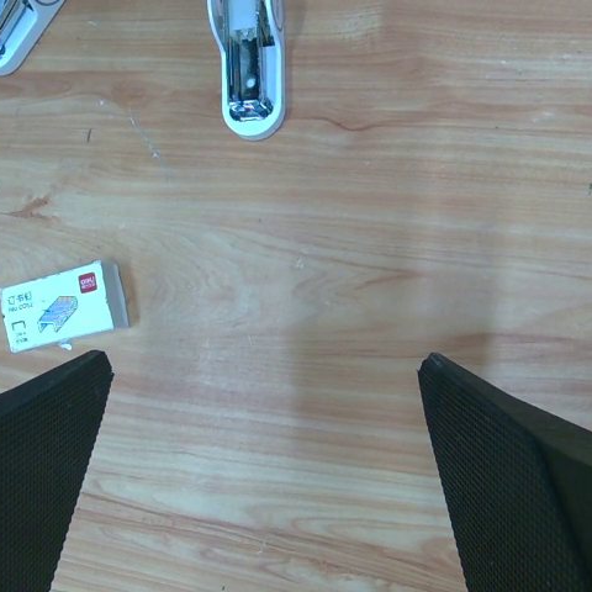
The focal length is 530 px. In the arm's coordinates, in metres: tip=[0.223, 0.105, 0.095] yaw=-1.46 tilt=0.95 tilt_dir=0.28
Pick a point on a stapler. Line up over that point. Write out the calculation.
Stapler: pixel (250, 89)
Where the gripper would land: (315, 351)
Gap right in the picture ≈ -0.024 m
Gap up in the picture ≈ 0.111 m
Picture right, in the arm's axes = (cos(yaw), sin(yaw)) = (cos(-1.46), sin(-1.46)) = (0.111, -0.994)
Picture up, in the arm's axes = (-sin(yaw), cos(yaw)) = (0.994, 0.111)
Move = gap right * picture right + gap up * picture up = -0.024 * (0.111, -0.994) + 0.111 * (0.994, 0.111) = (0.108, 0.036) m
Goal = tip + move = (0.223, 0.105) + (0.108, 0.036) = (0.331, 0.141) m
Distance to move = sqrt(0.108^2 + 0.036^2) = 0.114 m
Lined up already (within 0.02 m)? 0.114 >= 0.02, so no
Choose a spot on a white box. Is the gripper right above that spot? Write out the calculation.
White box: pixel (61, 307)
Where the gripper would land: (315, 351)
Gap right in the picture ≈ -0.114 m
Gap up in the picture ≈ 0.019 m
Picture right, in the arm's axes = (cos(yaw), sin(yaw)) = (cos(-1.46), sin(-1.46)) = (0.111, -0.994)
Picture up, in the arm's axes = (-sin(yaw), cos(yaw)) = (0.994, 0.111)
Move = gap right * picture right + gap up * picture up = -0.114 * (0.111, -0.994) + 0.019 * (0.994, 0.111) = (0.006, 0.115) m
Goal = tip + move = (0.223, 0.105) + (0.006, 0.115) = (0.229, 0.220) m
Distance to move = sqrt(0.006^2 + 0.115^2) = 0.115 m
Lined up (within 0.02 m)? 0.115 >= 0.02, so no
